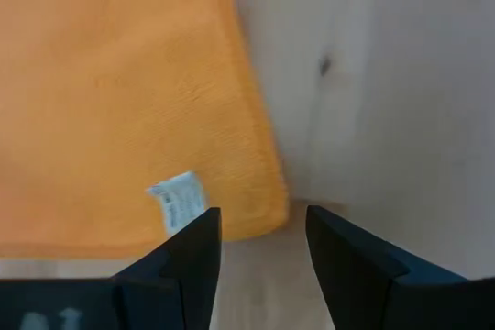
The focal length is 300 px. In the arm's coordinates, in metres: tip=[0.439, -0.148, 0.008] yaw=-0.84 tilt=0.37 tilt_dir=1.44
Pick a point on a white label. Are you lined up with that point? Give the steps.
White label: at (177, 201)
Spot straight below the gripper: (265, 214)
Offset right in the picture: about -0.036 m
Offset up in the picture: about 0.004 m
Picture right, in the arm's axes = (cos(yaw), sin(yaw)) = (cos(-0.84), sin(-0.84)) = (0.667, -0.745)
Picture up, in the arm's axes = (-sin(yaw), cos(yaw)) = (0.745, 0.667)
Move = offset right * picture right + offset up * picture up = -0.036 * (0.667, -0.745) + 0.004 * (0.745, 0.667) = (-0.021, 0.029) m
New position = tip + move = (0.439, -0.148) + (-0.021, 0.029) = (0.418, -0.119) m
Distance to move = sqrt((-0.021)^2 + 0.029^2) = 0.036 m
Lined up (within 0.02 m)? 0.036 >= 0.02, so no
